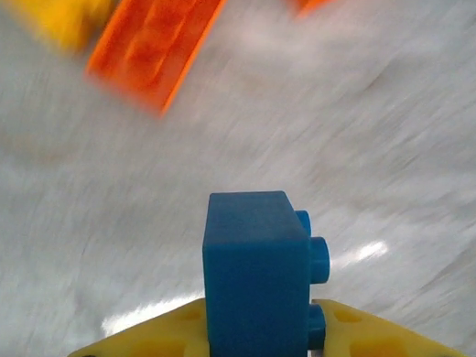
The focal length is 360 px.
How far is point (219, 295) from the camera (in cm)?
6.3
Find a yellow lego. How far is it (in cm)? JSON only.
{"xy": [62, 2], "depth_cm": 11.7}
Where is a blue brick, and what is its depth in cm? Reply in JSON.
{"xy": [262, 258], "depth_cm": 6.2}
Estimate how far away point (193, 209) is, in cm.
16.5
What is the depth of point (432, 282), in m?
0.20
